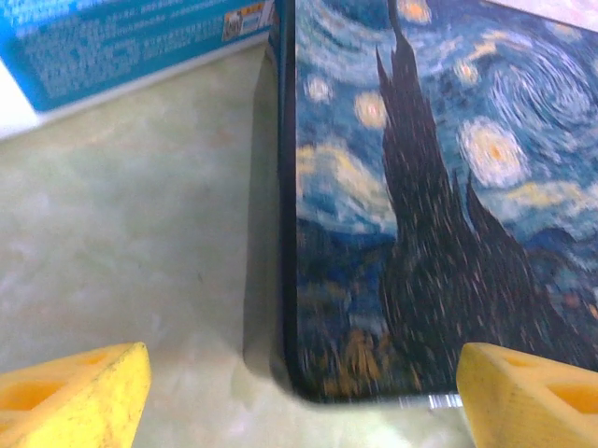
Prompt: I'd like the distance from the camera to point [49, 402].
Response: Roughly 0.062m.

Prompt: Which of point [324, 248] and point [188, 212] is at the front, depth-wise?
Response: Point [324, 248].

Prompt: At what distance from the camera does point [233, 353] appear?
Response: Roughly 0.176m.

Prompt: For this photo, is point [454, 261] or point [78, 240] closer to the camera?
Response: Point [454, 261].

